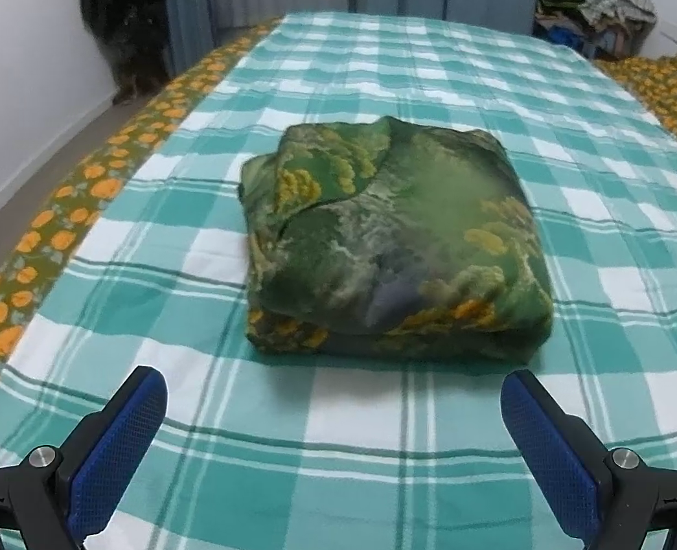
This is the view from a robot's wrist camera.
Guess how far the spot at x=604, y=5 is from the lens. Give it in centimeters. Somewhere near 151.3 centimeters.
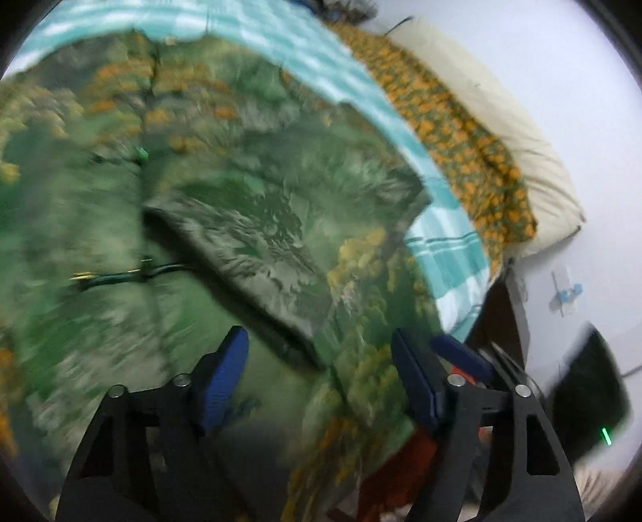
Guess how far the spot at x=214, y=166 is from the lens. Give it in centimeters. Somewhere near 16.7 centimeters.
